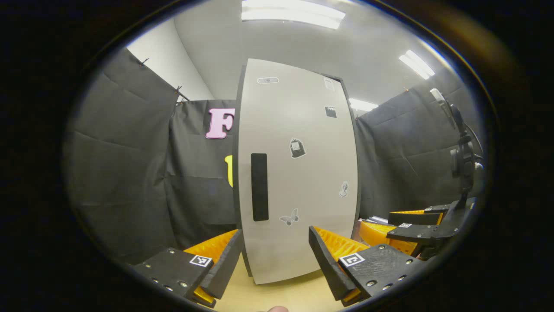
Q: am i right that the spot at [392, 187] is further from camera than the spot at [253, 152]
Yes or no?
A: yes
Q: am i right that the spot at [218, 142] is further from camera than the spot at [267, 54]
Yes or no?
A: no
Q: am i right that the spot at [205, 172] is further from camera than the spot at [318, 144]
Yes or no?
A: yes
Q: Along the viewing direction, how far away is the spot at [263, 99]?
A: ~35.0 cm
